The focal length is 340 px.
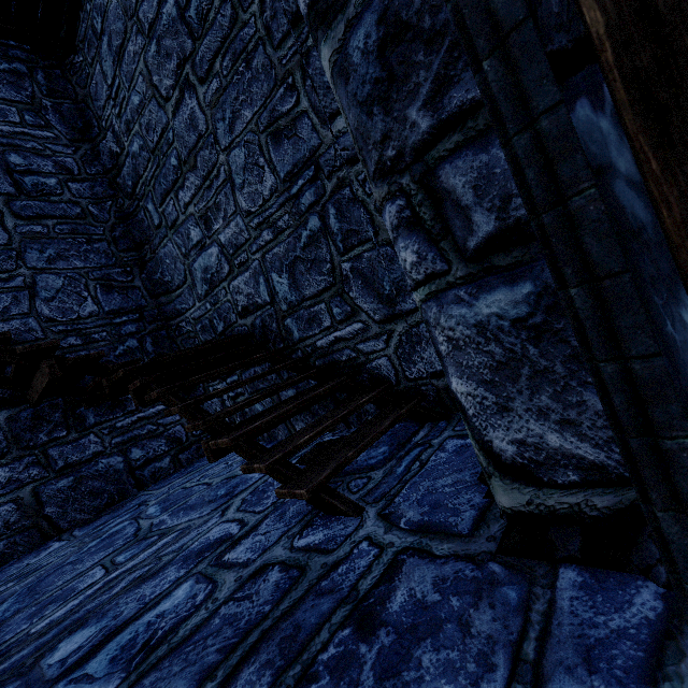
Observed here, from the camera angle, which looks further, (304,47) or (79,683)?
(304,47)

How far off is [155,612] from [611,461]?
2.41 meters

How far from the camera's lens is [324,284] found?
3885 mm

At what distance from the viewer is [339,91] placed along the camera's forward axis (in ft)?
4.85

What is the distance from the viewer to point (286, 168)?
3793 mm

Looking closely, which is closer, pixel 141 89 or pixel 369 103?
pixel 369 103

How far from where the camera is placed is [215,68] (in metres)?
4.07

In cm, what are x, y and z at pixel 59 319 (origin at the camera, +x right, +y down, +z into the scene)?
(-441, -38, 534)

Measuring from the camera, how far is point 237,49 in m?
3.80

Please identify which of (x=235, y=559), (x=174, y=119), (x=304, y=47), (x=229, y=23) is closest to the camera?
(x=235, y=559)

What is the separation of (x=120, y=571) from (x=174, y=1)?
6175 mm

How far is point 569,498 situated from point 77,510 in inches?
242

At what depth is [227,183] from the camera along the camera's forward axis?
4.47 metres

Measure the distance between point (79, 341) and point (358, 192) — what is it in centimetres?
502

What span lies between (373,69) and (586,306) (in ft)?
3.92

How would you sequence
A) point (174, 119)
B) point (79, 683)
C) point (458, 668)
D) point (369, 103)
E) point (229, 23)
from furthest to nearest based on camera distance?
point (174, 119)
point (229, 23)
point (79, 683)
point (369, 103)
point (458, 668)

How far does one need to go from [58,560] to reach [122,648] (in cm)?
272

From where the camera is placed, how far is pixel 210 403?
20.6ft

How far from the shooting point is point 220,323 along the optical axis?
542 centimetres

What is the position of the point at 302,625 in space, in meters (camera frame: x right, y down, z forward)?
(-0.17, 1.18, 1.44)

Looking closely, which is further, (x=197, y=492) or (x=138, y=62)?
(x=138, y=62)

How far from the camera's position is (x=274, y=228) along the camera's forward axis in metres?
4.14

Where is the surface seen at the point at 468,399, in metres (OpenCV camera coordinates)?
(0.52, 0.23, 1.45)
